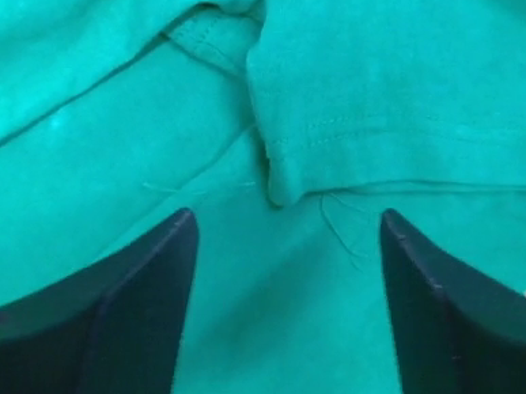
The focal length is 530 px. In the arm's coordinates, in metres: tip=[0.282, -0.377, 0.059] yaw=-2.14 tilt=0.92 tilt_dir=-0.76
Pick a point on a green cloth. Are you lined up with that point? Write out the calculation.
Green cloth: at (291, 29)
Going straight down, the gripper lands at: (264, 211)
Error right in the picture ≈ 0.009 m
Error up in the picture ≈ 0.063 m
Picture right, in the arm's axes = (cos(yaw), sin(yaw)) = (cos(-2.14), sin(-2.14)) = (-0.539, -0.842)
Picture up, in the arm's axes = (-sin(yaw), cos(yaw)) = (0.842, -0.539)
Move = error right × picture right + error up × picture up = 0.009 × (-0.539, -0.842) + 0.063 × (0.842, -0.539) = (0.048, -0.042) m
Goal = tip + move = (0.282, -0.377) + (0.048, -0.042) = (0.330, -0.419) m
Length of the move = √(0.048² + (-0.042)²) = 0.064 m
Lined up (within 0.02 m)? 0.064 ≥ 0.02, so no
